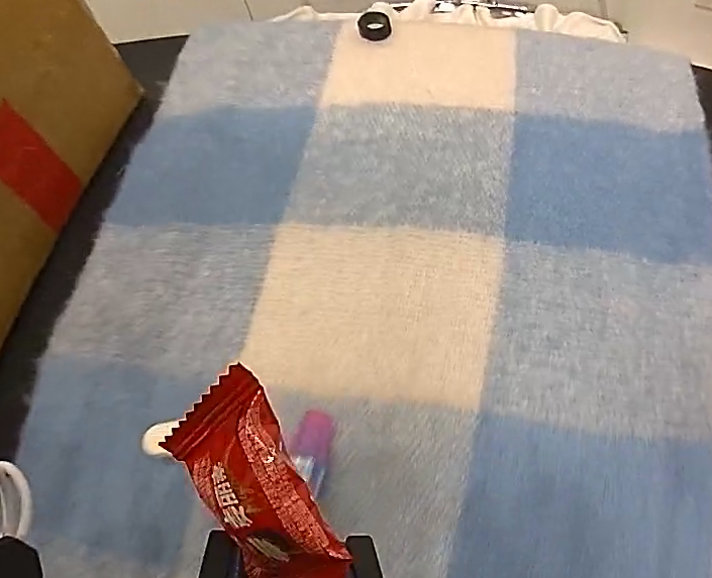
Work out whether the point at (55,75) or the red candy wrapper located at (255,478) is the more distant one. the point at (55,75)
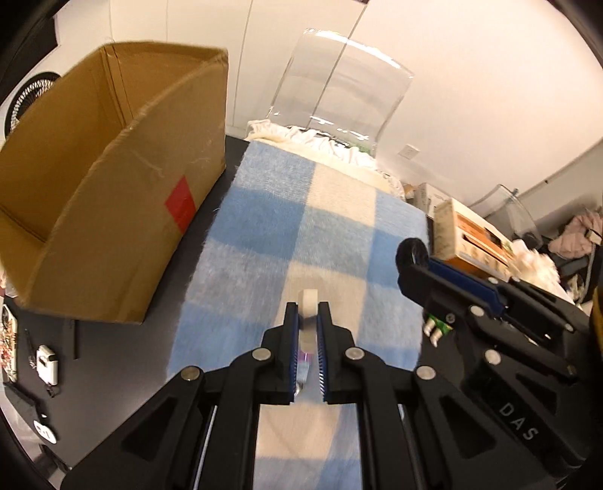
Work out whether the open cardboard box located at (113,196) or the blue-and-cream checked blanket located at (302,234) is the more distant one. the blue-and-cream checked blanket
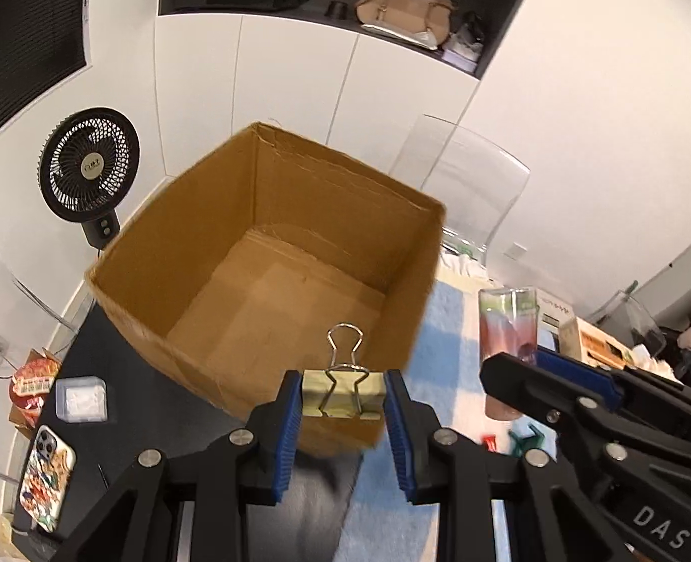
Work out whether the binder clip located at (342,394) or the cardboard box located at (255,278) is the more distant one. the cardboard box
